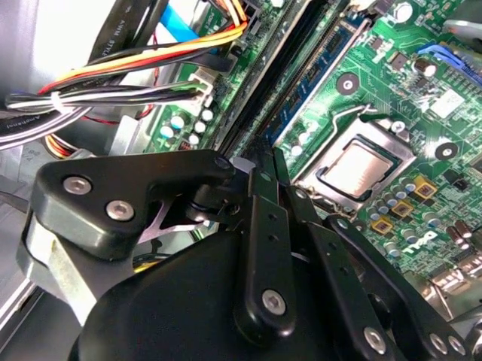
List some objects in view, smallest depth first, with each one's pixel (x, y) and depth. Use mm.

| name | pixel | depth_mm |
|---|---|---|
| blue flat cable | [170, 19] | 114 |
| multicolored wire bundle | [60, 103] | 118 |
| blue RAM stick | [344, 31] | 137 |
| green motherboard | [378, 117] | 165 |

